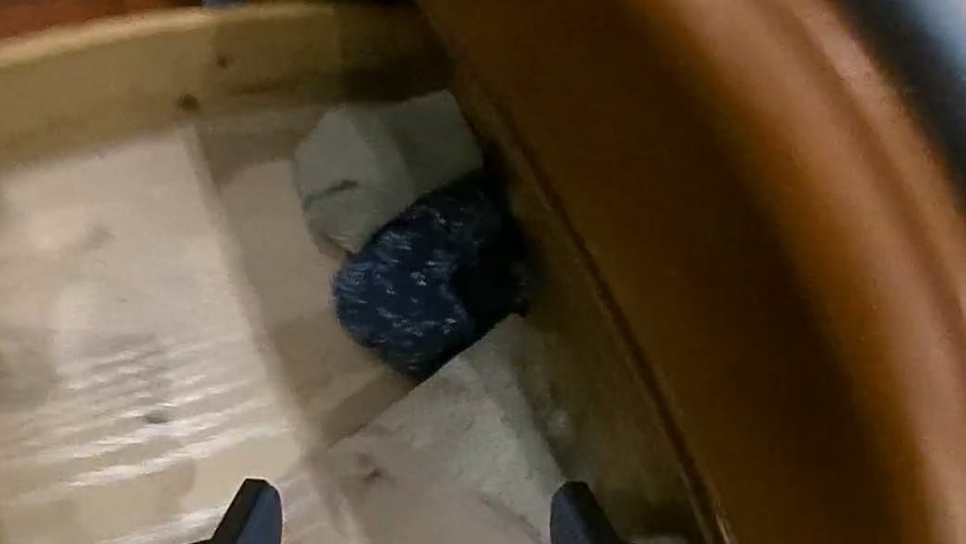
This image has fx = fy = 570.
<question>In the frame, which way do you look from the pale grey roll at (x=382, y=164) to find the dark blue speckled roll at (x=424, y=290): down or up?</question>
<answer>down</answer>
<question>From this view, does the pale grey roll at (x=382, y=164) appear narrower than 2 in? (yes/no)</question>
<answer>no</answer>
